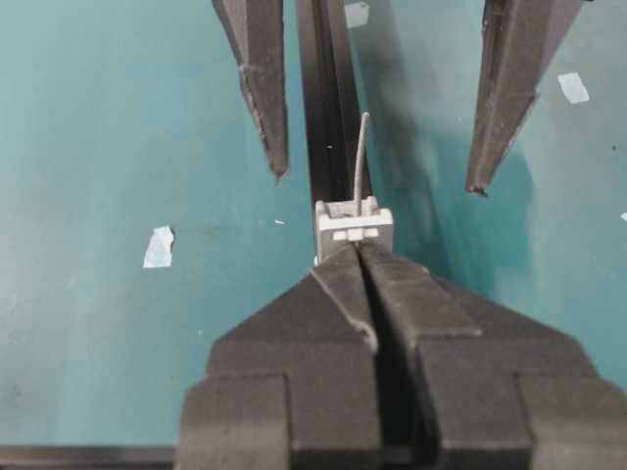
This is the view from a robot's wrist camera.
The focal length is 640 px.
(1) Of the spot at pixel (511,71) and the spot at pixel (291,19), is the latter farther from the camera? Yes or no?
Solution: yes
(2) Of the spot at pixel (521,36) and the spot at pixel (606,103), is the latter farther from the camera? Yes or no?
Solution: yes
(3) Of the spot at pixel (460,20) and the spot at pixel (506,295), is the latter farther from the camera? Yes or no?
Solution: no
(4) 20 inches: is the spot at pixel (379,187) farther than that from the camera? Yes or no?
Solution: no
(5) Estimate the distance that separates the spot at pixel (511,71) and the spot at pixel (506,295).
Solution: It comes to 4.1 inches.
